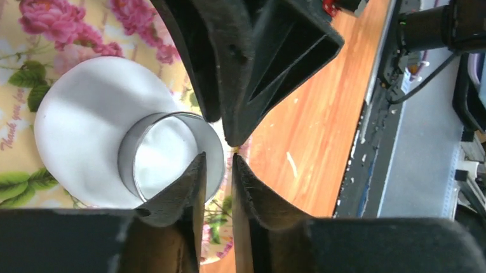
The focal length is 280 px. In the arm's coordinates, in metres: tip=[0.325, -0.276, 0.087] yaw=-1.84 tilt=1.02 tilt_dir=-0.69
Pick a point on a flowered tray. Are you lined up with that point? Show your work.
Flowered tray: pixel (35, 21)
Where the gripper would land, going straight down: (166, 150)
Offset right in the image ~ -0.084 m
Offset up in the image ~ 0.078 m
Image right, in the arm's axes = (cos(yaw), sin(yaw)) = (cos(-1.84), sin(-1.84)) = (-0.266, -0.964)
Image up, in the arm's axes = (-sin(yaw), cos(yaw)) = (0.964, -0.266)
Move = offset right * image right + offset up * image up = -0.084 * (-0.266, -0.964) + 0.078 * (0.964, -0.266) = (0.098, 0.060) m
Goal = tip + move = (0.325, -0.276) + (0.098, 0.060) = (0.423, -0.216) m
Distance to move = sqrt(0.098**2 + 0.060**2) = 0.115 m
Lined up (within 0.02 m)? 0.115 >= 0.02, so no
